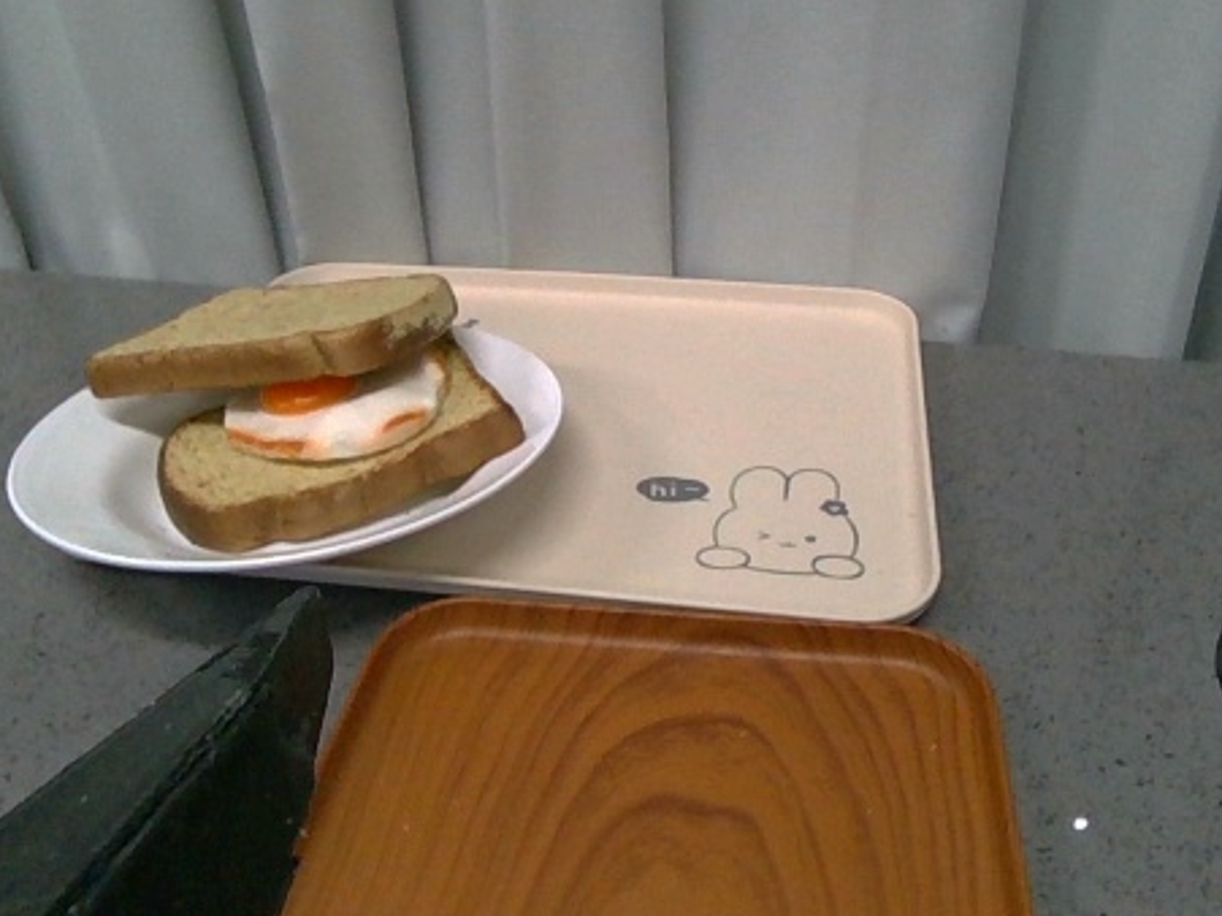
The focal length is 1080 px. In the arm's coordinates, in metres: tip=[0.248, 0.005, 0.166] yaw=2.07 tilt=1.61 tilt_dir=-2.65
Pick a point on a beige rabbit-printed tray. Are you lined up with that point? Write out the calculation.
Beige rabbit-printed tray: pixel (732, 467)
Going straight down, the gripper lands: below the image
Offset right in the image: about 0.016 m
Offset up in the image: about 0.337 m
Image right, in the arm's axes = (cos(yaw), sin(yaw)) = (cos(2.07), sin(2.07)) = (-0.479, 0.878)
Image up, in the arm's axes = (-sin(yaw), cos(yaw)) = (-0.878, -0.479)
Move = offset right * image right + offset up * image up = 0.016 * (-0.479, 0.878) + 0.337 * (-0.878, -0.479) = (-0.304, -0.147) m
New position = tip + move = (0.248, 0.005) + (-0.304, -0.147) = (-0.056, -0.142) m
Length of the move = sqrt((-0.304)^2 + (-0.147)^2) = 0.338 m
Lined up (within 0.02 m)? 0.338 >= 0.02, so no
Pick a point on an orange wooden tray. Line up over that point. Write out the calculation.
Orange wooden tray: pixel (583, 806)
Going straight down, the gripper lands: below the image
Offset right in the image: about -0.040 m
Offset up in the image: about 0.160 m
Image right, in the arm's axes = (cos(yaw), sin(yaw)) = (cos(2.07), sin(2.07)) = (-0.479, 0.878)
Image up, in the arm's axes = (-sin(yaw), cos(yaw)) = (-0.878, -0.479)
Move = offset right * image right + offset up * image up = -0.040 * (-0.479, 0.878) + 0.160 * (-0.878, -0.479) = (-0.121, -0.112) m
New position = tip + move = (0.248, 0.005) + (-0.121, -0.112) = (0.127, -0.107) m
Length of the move = sqrt((-0.121)^2 + (-0.112)^2) = 0.165 m
Lined up to begin with (within 0.02 m)? 0.165 >= 0.02, so no
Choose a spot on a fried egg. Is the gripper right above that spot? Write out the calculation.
Fried egg: pixel (329, 415)
Going straight down, the gripper lands: below the image
Offset right in the image: about -0.143 m
Offset up in the image: about 0.285 m
Image right, in the arm's axes = (cos(yaw), sin(yaw)) = (cos(2.07), sin(2.07)) = (-0.479, 0.878)
Image up, in the arm's axes = (-sin(yaw), cos(yaw)) = (-0.878, -0.479)
Move = offset right * image right + offset up * image up = -0.143 * (-0.479, 0.878) + 0.285 * (-0.878, -0.479) = (-0.182, -0.262) m
New position = tip + move = (0.248, 0.005) + (-0.182, -0.262) = (0.066, -0.257) m
Length of the move = sqrt((-0.182)^2 + (-0.262)^2) = 0.319 m
Lined up (within 0.02 m)? 0.319 >= 0.02, so no
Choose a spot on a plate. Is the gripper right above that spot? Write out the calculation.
Plate: pixel (82, 475)
Going straight down, the gripper lands: below the image
Offset right in the image: about -0.257 m
Offset up in the image: about 0.299 m
Image right, in the arm's axes = (cos(yaw), sin(yaw)) = (cos(2.07), sin(2.07)) = (-0.479, 0.878)
Image up, in the arm's axes = (-sin(yaw), cos(yaw)) = (-0.878, -0.479)
Move = offset right * image right + offset up * image up = -0.257 * (-0.479, 0.878) + 0.299 * (-0.878, -0.479) = (-0.139, -0.369) m
New position = tip + move = (0.248, 0.005) + (-0.139, -0.369) = (0.109, -0.364) m
Length of the move = sqrt((-0.139)^2 + (-0.369)^2) = 0.394 m
Lined up (within 0.02 m)? 0.394 >= 0.02, so no
